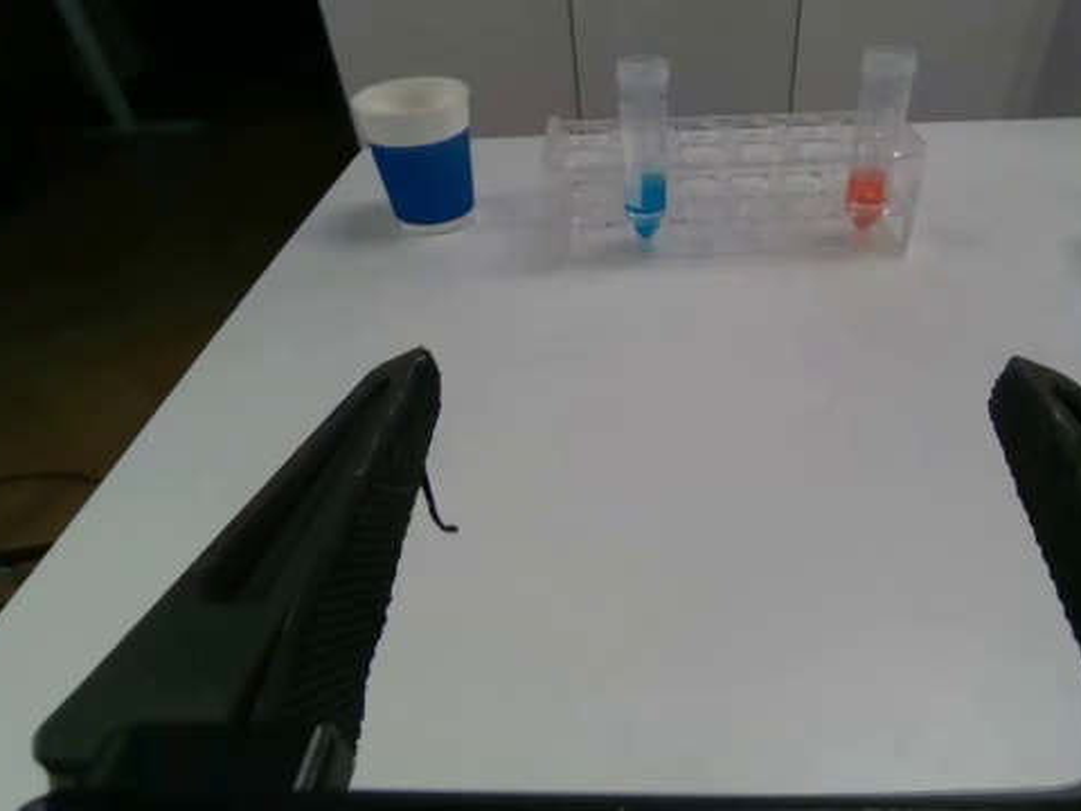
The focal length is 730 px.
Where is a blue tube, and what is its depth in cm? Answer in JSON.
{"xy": [645, 158], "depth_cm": 45.8}
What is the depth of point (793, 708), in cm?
25.3
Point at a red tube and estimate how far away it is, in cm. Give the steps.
Position in the image: (881, 147)
Opposite edges: (867, 227), (891, 48)
Span in pixels = √((891 - 867)² + (227 - 48)²) = 181 px
True span ≈ 10.6 cm
Distance = focal length · true span / span in pixels = 730 · 10.6 / 181 = 42.8 cm
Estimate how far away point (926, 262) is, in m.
0.476
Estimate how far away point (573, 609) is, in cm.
28.5
